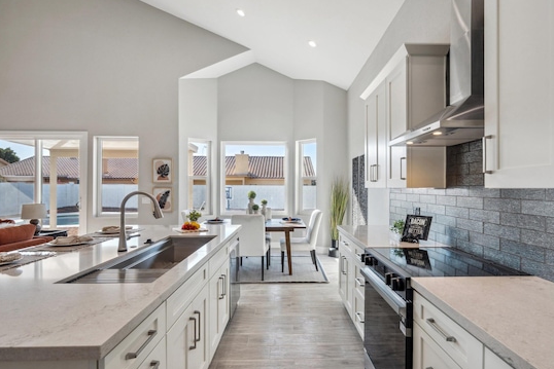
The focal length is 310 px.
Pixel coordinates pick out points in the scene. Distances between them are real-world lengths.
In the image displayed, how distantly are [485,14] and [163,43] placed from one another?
563cm

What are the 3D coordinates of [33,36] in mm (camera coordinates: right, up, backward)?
(-4236, 2589, -5802)

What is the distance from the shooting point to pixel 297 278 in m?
4.49

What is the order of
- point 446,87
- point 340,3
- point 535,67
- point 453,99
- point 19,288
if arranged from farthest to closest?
point 340,3 > point 446,87 > point 453,99 > point 19,288 > point 535,67

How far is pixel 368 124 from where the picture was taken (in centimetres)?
319

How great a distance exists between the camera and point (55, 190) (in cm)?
590

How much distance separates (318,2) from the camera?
370 centimetres

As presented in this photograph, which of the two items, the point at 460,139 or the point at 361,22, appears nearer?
the point at 460,139

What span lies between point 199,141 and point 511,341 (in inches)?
245

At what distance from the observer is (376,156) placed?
2925 millimetres

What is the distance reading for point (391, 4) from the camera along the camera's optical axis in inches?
129

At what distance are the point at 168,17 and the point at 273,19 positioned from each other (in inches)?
93.8

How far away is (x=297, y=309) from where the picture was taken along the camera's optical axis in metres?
3.35

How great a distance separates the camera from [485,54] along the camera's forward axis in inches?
54.6

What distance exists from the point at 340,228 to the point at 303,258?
8.23 ft

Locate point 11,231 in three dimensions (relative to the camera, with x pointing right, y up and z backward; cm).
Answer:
(-288, -52, -360)

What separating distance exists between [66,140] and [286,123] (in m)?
4.09

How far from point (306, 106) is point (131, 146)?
11.4 feet

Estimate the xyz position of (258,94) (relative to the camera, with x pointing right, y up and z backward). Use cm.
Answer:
(-36, 192, -672)

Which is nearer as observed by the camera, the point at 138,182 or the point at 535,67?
the point at 535,67

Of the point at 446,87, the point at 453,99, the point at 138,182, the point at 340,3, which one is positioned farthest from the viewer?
the point at 138,182

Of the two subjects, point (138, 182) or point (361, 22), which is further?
point (138, 182)

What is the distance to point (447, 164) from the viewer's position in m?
2.26
